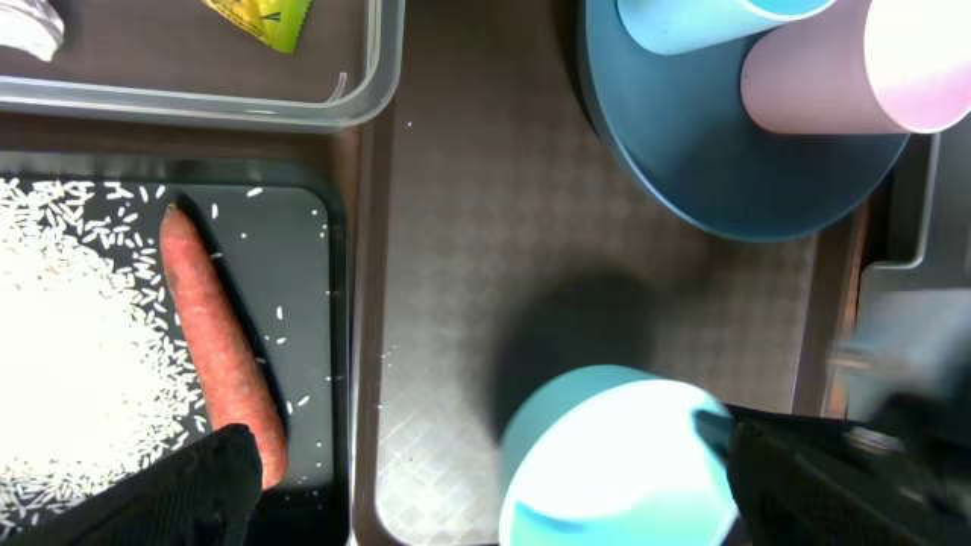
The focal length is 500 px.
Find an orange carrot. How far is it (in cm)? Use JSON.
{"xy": [228, 369], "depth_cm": 21.6}
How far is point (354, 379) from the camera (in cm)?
25.0
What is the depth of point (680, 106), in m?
0.274
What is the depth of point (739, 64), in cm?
27.9
